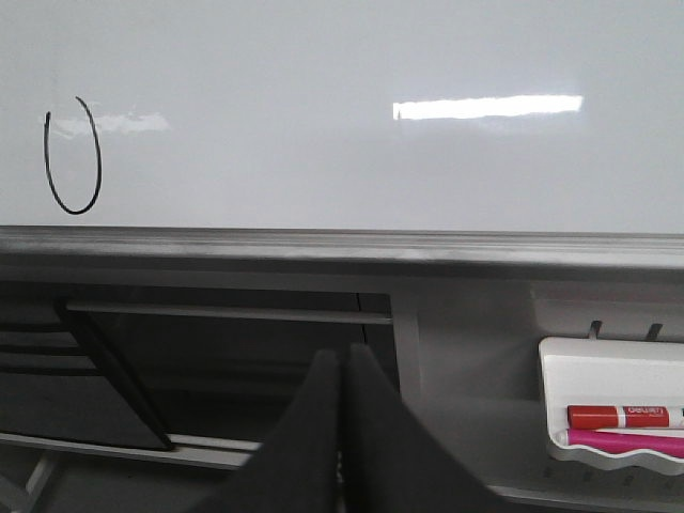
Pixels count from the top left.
Find the depth of the surface at (184,80).

31.6 centimetres

What's the distance to the surface at (75,24) from the camera position?

32.4 centimetres

How far off is the surface at (604,129) from whoever took this picture?

27.7 centimetres

the surface at (221,259) further than 65 centimetres from cam

no

